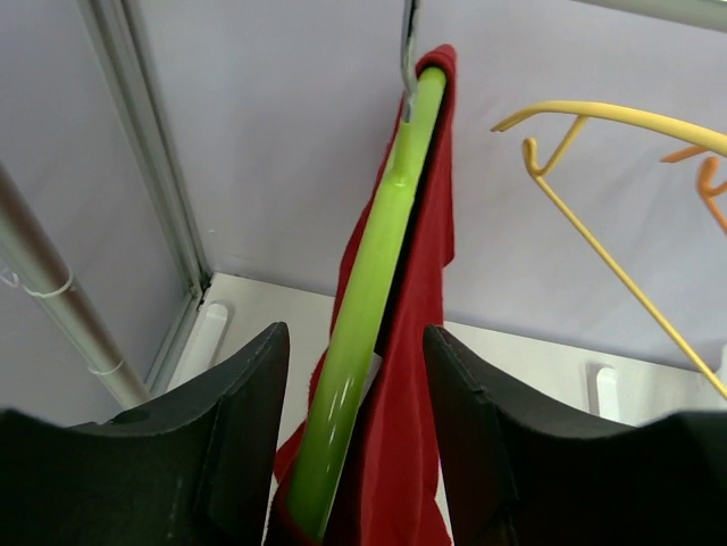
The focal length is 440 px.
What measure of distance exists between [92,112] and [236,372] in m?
0.368

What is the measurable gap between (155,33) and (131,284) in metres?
0.264

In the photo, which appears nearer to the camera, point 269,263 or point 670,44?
point 670,44

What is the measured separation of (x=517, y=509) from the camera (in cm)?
6.5

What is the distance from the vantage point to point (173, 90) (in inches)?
16.23

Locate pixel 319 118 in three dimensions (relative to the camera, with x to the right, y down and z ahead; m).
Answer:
(-0.042, -0.147, 0.411)

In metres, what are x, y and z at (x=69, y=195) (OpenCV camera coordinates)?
(-0.245, -0.068, 0.363)

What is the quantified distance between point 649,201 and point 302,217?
36.7 centimetres

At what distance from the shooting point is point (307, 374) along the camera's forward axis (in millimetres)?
589

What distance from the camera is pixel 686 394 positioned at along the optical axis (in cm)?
64.9

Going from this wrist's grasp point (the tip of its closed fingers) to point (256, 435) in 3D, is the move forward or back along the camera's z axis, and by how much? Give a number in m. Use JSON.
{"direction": "back", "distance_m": 0.049}

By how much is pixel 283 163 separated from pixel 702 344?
0.622 m

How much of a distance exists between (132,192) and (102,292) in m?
0.106

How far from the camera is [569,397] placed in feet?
2.038

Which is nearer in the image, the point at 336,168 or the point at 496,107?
the point at 496,107

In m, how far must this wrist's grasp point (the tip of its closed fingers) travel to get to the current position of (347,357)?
0.033

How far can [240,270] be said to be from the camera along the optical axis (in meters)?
0.650

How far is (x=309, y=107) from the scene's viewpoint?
0.403 meters

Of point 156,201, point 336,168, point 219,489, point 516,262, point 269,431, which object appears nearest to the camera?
point 219,489

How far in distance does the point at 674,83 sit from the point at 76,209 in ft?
1.615

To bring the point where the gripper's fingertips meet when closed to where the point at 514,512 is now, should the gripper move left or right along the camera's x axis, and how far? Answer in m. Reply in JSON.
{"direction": "right", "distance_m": 0.024}

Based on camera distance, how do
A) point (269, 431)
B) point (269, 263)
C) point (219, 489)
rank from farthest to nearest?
point (269, 263) > point (269, 431) > point (219, 489)

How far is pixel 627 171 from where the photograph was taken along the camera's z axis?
40.3cm

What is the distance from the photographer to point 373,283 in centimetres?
12.4

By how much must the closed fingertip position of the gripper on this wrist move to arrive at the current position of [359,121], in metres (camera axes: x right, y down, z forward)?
(-0.003, -0.163, 0.257)

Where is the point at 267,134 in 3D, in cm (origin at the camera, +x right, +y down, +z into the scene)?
(-9.6, -14.0, 43.6)

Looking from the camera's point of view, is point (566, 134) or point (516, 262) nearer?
point (566, 134)
